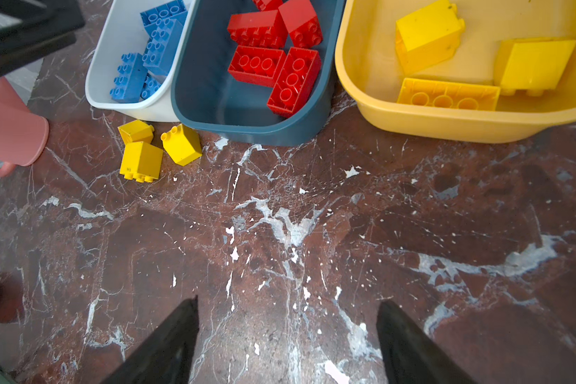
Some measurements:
What planar move lines the claw up with the yellow lego located at <429, 30>, no forward motion, in inches? Roughly is fine.
Right: 4 inches, then up: 4 inches
Horizontally speaking, is the yellow brick located at <182, 145> right of the tool tip? Yes or no?
No
Looking through the wrist camera, do I go up or down to face the yellow tub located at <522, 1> head-on?
Up
left or right for the yellow tub
Right
how far in front of the tool tip is the yellow tub, along the approach
In inches, please. Roughly is fine.
~7 inches
Estimate how far from the lens the yellow lego located at <429, 30> is. In inches, please. Roughly is fine.
~7 inches
How far forward must the end effector still travel before its fingertips draw even with the yellow brick located at <182, 145>, in inches? Roughly is fine.
~8 inches
